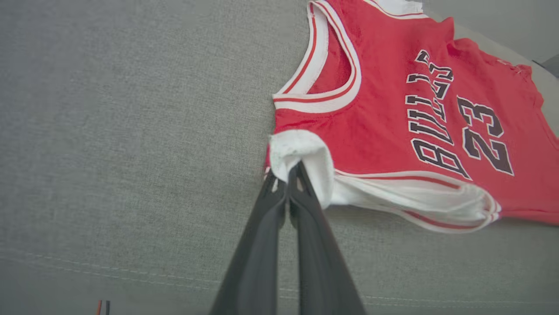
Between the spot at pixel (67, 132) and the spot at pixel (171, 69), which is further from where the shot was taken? the spot at pixel (171, 69)
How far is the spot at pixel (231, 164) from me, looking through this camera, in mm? 175 mm
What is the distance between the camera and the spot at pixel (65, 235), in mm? 137 mm
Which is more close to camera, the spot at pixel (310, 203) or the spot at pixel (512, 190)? the spot at pixel (310, 203)
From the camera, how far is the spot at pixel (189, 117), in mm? 178 mm
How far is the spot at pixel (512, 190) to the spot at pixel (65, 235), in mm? 430 mm
